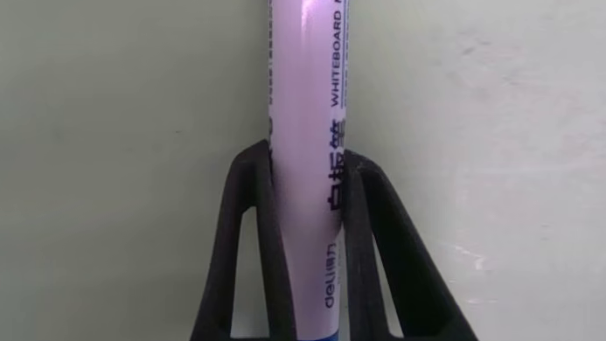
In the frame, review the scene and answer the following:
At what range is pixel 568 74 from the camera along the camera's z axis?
0.130 meters

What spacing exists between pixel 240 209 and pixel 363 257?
0.087 ft

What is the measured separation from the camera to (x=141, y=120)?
0.124 meters

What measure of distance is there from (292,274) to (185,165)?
0.113 ft

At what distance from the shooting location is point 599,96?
0.131m

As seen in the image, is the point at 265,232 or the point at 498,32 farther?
the point at 498,32

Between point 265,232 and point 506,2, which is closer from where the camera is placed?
point 265,232

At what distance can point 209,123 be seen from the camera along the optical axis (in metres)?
0.126

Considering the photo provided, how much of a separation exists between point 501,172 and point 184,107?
0.074 m

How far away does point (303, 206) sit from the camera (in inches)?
4.56

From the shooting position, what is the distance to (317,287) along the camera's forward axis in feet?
0.397

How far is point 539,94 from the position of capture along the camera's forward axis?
0.130 m

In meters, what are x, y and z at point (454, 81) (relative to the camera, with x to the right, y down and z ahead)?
(0.033, -0.020, 0.128)

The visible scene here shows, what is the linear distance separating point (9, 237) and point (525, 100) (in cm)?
12.2

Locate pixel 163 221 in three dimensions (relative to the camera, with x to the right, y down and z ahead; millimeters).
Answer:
(-33, 12, 129)

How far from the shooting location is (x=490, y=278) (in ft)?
0.448
